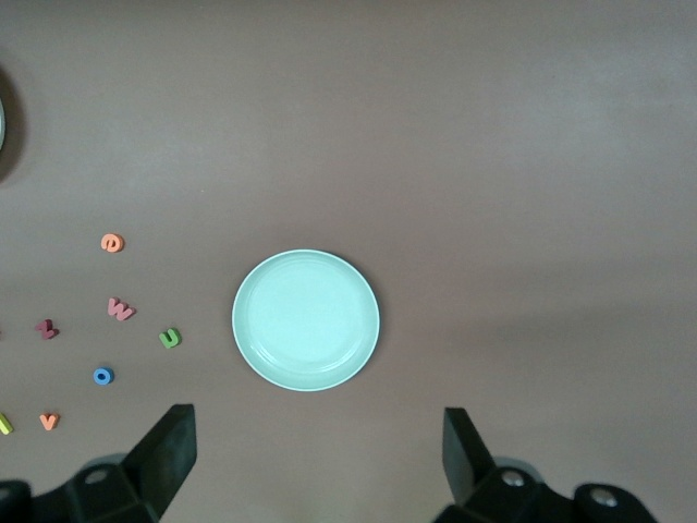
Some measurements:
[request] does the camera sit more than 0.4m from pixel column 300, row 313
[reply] Yep
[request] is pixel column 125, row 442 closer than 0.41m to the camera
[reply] Nope
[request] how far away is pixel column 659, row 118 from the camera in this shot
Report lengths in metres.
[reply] 0.54m
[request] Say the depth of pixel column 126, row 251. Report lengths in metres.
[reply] 0.58m
